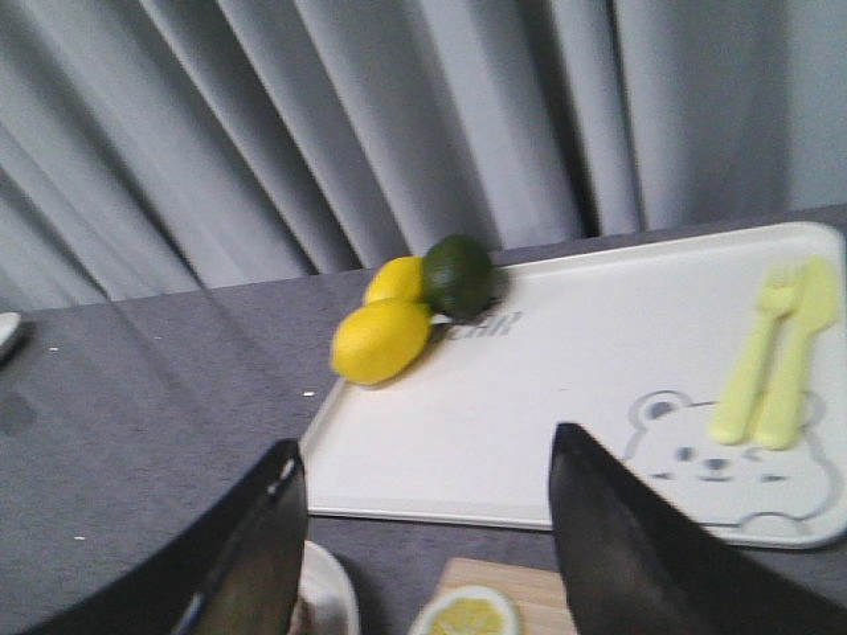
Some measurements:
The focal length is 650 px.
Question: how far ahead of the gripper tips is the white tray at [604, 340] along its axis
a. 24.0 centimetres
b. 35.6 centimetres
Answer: b

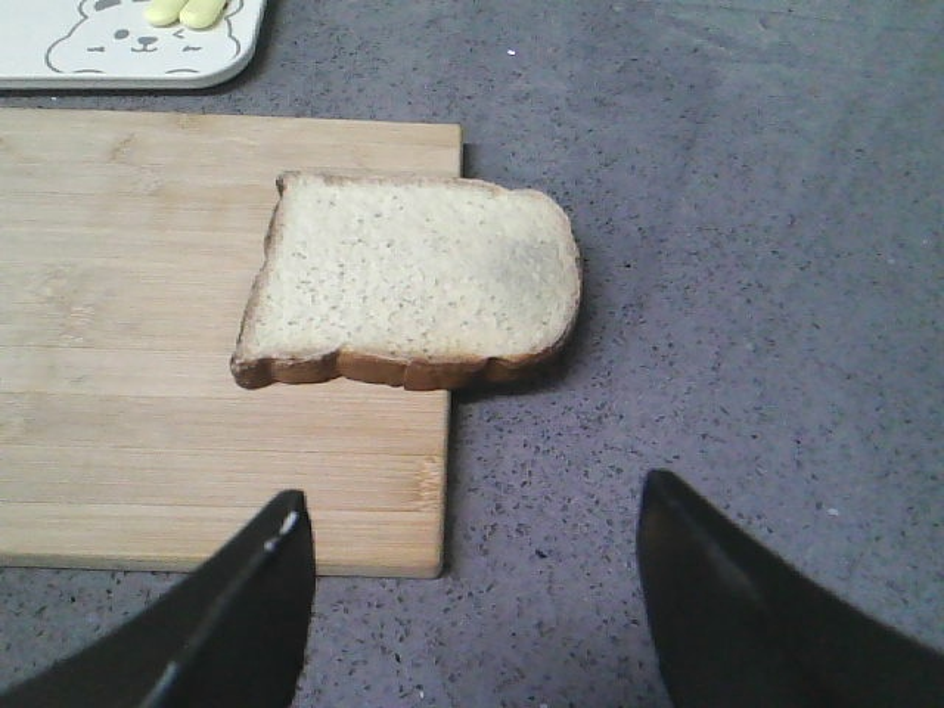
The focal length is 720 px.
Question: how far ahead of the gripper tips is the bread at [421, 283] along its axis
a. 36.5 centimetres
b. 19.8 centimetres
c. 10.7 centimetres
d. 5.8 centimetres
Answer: b

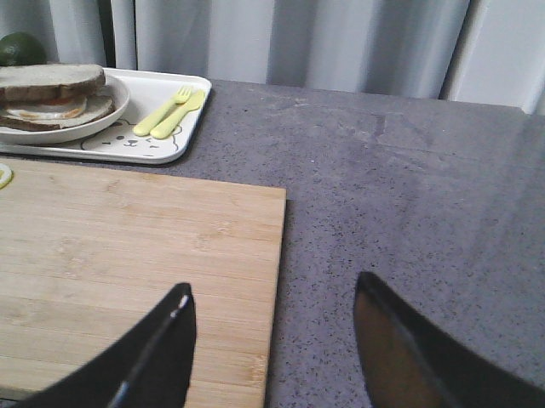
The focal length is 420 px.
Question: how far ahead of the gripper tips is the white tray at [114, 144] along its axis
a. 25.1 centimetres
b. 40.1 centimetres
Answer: b

